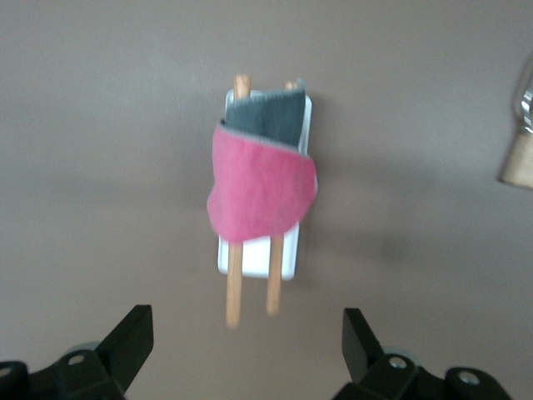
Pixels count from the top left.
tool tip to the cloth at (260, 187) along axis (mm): 136
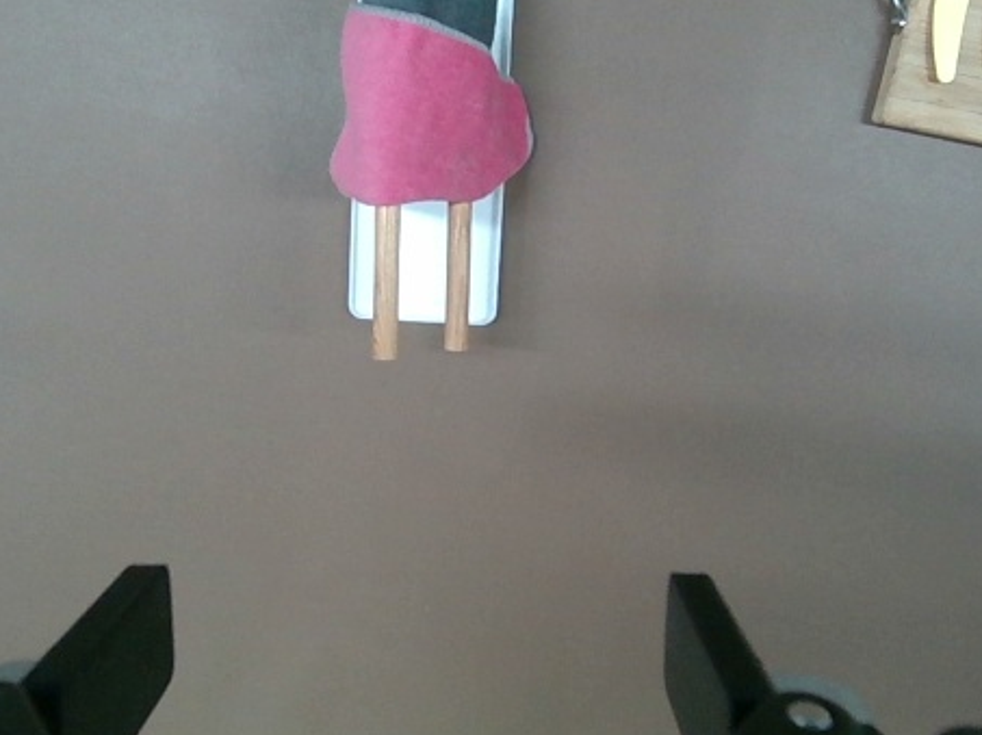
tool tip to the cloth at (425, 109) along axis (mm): 306
